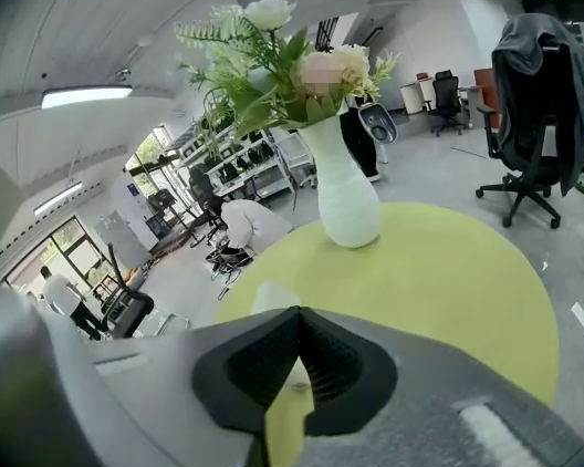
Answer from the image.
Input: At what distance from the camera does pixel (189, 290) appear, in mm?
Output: 1822 mm
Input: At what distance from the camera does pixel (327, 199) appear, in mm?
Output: 236 mm
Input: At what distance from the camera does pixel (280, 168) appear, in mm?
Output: 2590 mm
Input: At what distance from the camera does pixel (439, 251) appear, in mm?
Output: 181 mm
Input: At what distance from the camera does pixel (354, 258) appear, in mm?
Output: 251 mm
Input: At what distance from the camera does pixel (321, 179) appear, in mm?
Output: 232 mm
